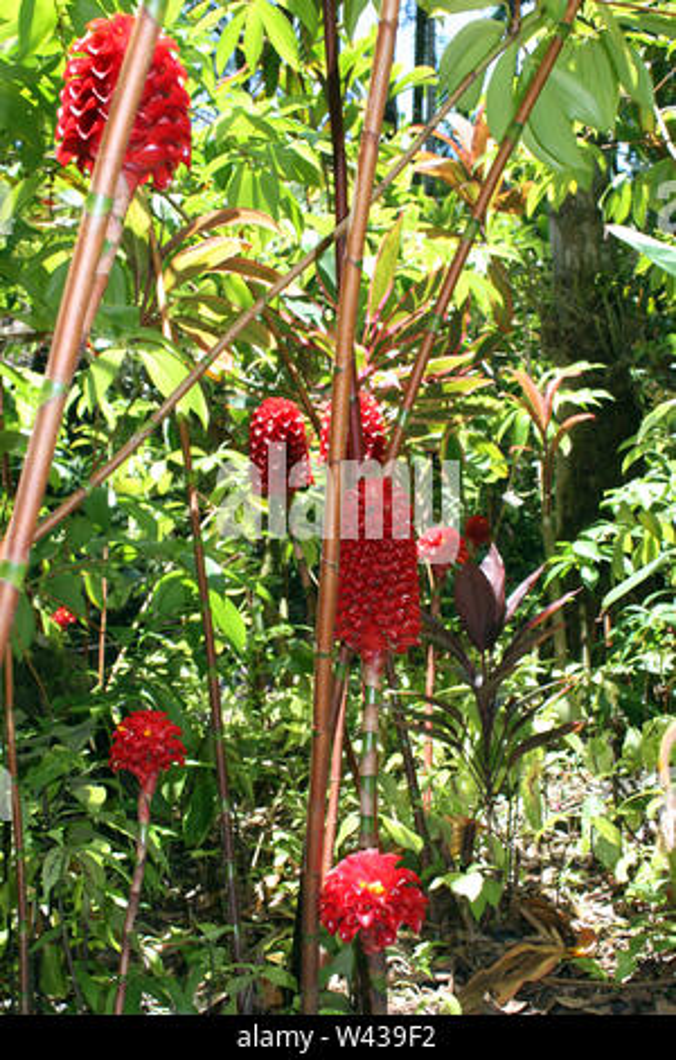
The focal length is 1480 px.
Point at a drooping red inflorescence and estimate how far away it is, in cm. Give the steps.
Pixel: (377, 571)
Endpoints: (375, 479), (377, 655)
Apparent size = sqrt((377 - 375)**2 + (655 - 479)**2) = 176 px
Real size ~ 22.6 cm
Depth = focal length * real size / apparent size = 1480 * 22.6 / 176 = 190.0 cm
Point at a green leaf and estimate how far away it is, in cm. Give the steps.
Pixel: (467, 57)
Endpoints: (458, 109), (485, 19)
Apparent size = sqrt((485 - 458)**2 + (109 - 19)**2) = 94 px
Real size ~ 12.1 cm
Depth = focal length * real size / apparent size = 1480 * 12.1 / 94 = 190.5 cm
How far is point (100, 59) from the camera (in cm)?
170.0
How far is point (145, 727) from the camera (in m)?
2.110
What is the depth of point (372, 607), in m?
1.899
